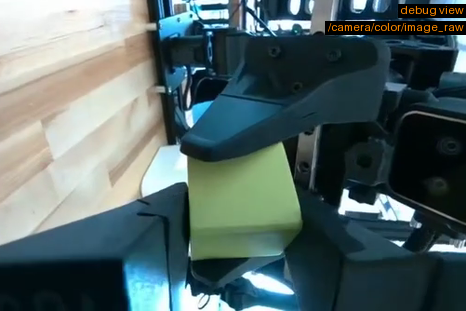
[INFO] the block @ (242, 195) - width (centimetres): 3
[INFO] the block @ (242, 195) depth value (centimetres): 9
